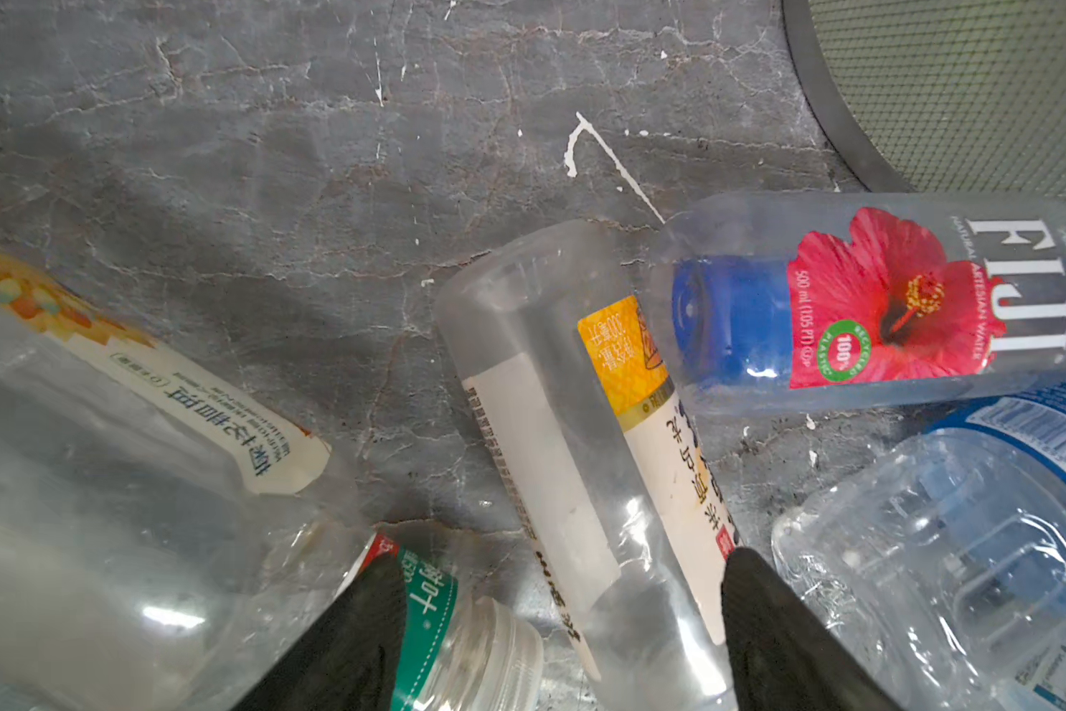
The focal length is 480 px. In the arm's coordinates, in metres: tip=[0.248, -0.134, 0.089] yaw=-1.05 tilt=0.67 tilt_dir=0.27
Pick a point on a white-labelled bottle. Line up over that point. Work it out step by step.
White-labelled bottle: pixel (588, 433)
Going straight down, the gripper lands at: (541, 543)
Gap right in the picture ≈ 0.010 m
Gap up in the picture ≈ 0.028 m
Picture right, in the arm's axes = (cos(yaw), sin(yaw)) = (cos(-1.05), sin(-1.05)) = (0.498, -0.867)
Picture up, in the arm's axes = (-sin(yaw), cos(yaw)) = (0.867, 0.498)
Move = gap right × picture right + gap up × picture up = 0.010 × (0.498, -0.867) + 0.028 × (0.867, 0.498) = (0.029, 0.005) m
Goal = tip + move = (0.248, -0.134) + (0.029, 0.005) = (0.277, -0.129) m
Distance to move = √(0.029² + 0.005²) = 0.029 m
Lined up before moving (within 0.02 m)? 0.029 ≥ 0.02, so no
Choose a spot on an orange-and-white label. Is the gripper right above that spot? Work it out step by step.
Orange-and-white label: pixel (660, 433)
Going straight down, the gripper lands at: (541, 543)
Gap right in the picture ≈ 0.030 m
Gap up in the picture ≈ 0.026 m
Picture right, in the arm's axes = (cos(yaw), sin(yaw)) = (cos(-1.05), sin(-1.05)) = (0.498, -0.867)
Picture up, in the arm's axes = (-sin(yaw), cos(yaw)) = (0.867, 0.498)
Move = gap right × picture right + gap up × picture up = 0.030 × (0.498, -0.867) + 0.026 × (0.867, 0.498) = (0.037, -0.013) m
Goal = tip + move = (0.248, -0.134) + (0.037, -0.013) = (0.285, -0.147) m
Distance to move = √(0.037² + (-0.013)²) = 0.039 m
Lined up (within 0.02 m)? 0.039 ≥ 0.02, so no
